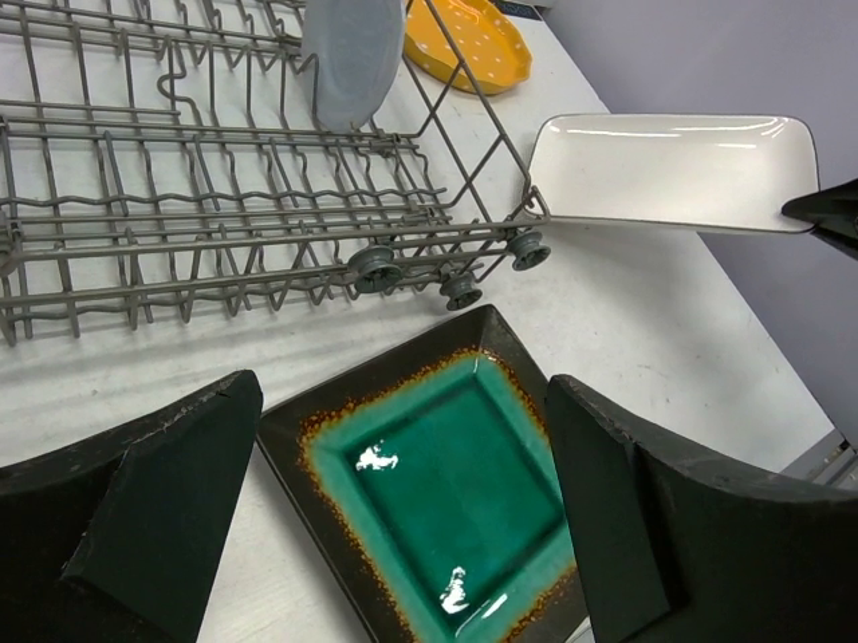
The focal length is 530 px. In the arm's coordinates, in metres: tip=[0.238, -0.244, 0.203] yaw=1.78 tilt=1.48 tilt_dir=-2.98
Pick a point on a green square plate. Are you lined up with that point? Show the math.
Green square plate: at (412, 462)
Where the gripper would land if it went straight down: (263, 525)
Error right in the picture ≈ 0.085 m
Error up in the picture ≈ 0.044 m
Picture right, in the arm's axes = (cos(yaw), sin(yaw)) = (cos(1.78), sin(1.78)) = (-0.208, 0.978)
Picture up, in the arm's axes = (-sin(yaw), cos(yaw)) = (-0.978, -0.208)
Move = error right × picture right + error up × picture up = 0.085 × (-0.208, 0.978) + 0.044 × (-0.978, -0.208) = (-0.061, 0.074) m
Goal = tip + move = (0.238, -0.244) + (-0.061, 0.074) = (0.177, -0.170) m
Distance to move = √((-0.061)² + 0.074²) = 0.096 m
Lined up (within 0.02 m)? 0.096 ≥ 0.02, so no
